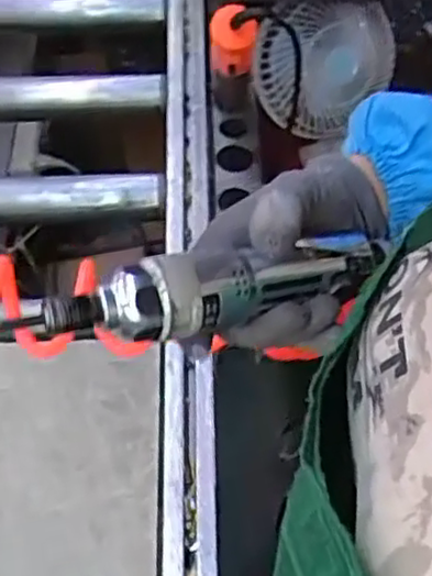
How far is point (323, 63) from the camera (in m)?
1.016
